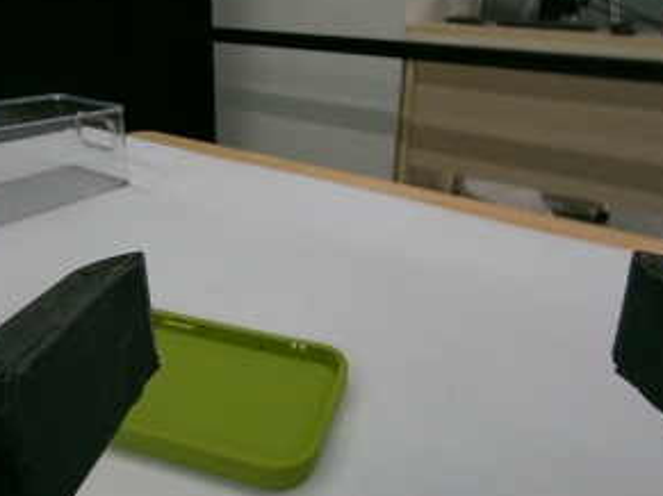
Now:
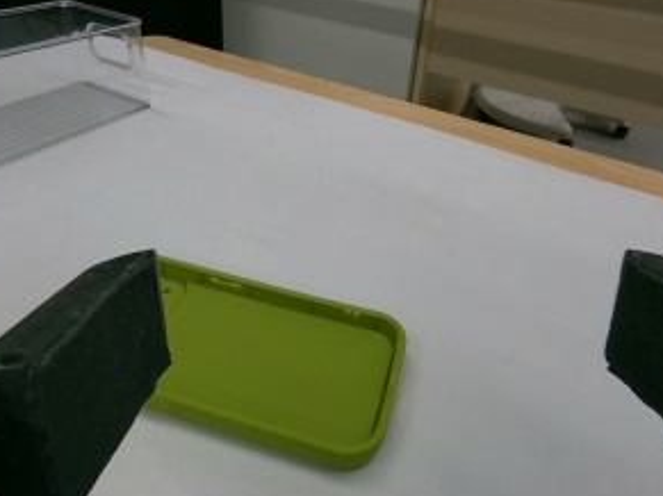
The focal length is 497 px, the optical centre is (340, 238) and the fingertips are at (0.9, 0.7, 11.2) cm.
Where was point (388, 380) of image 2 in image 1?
[327, 404]
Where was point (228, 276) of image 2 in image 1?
[182, 317]
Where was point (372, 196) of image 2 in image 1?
[333, 252]
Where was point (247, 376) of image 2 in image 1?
[188, 405]
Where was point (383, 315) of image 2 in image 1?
[328, 346]
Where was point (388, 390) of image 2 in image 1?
[326, 413]
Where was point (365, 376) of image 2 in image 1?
[306, 403]
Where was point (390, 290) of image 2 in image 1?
[340, 329]
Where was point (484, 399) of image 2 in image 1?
[427, 421]
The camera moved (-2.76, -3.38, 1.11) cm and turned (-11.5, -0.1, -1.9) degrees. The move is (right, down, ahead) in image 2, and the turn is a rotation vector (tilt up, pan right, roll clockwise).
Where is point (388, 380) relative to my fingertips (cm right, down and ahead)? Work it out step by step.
Same point in image 1: (327, 404)
Lens distortion: small
Corrected for the turn = (327, 404) rotated by (11.5, 0.1, 1.9) degrees = (325, 298)
Disparity in y = 298 - 380 = -82 px
Pixels from centre = 298 - 238 = 60 px
Depth = (focal length * move down - pixels from centre * move ahead) / disparity = (497 * (-3.38) - 60 * 1.11) / (-82) = (-1679.86 - 66.6) / (-82) = -1746.46 / (-82) = 21.3 cm
Right of the camera = (x - centre x) * depth / focal length = (388 - 340) * 21.3 / 497 = 2.1 cm
Down from the camera = (y - centre y) * depth / focal length = (380 - 238) * 21.3 / 497 = 6.1 cm
From the fingertips = (right, down, depth) - fingertips = (2.1, 6.1, 21.3) - (0.9, 0.7, 11.2) = (1.2, 5.4, 10.1) cm
Between the fingers? no
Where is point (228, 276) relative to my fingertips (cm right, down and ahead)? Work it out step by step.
Same point in image 1: (182, 317)
Lens distortion: small
Corrected for the turn = (182, 317) rotated by (11.5, 0.1, 1.9) degrees = (184, 211)
Disparity in y = 211 - 276 = -65 px
Pixels from centre = 211 - 238 = -27 px
Depth = (focal length * move down - pixels from centre * move ahead) / disparity = (497 * (-3.38) - (-27) * 1.11) / (-65) = (-1679.86 - (-29.97)) / (-65) = -1649.89 / (-65) = 25.4 cm
Right of the camera = (x - centre x) * depth / focal length = (228 - 340) * 25.4 / 497 = -5.7 cm
Down from the camera = (y - centre y) * depth / focal length = (276 - 238) * 25.4 / 497 = 1.9 cm
From the fingertips = (right, down, depth) - fingertips = (-5.7, 1.9, 25.4) - (0.9, 0.7, 11.2) = (-6.6, 1.2, 14.2) cm
Between the fingers? no
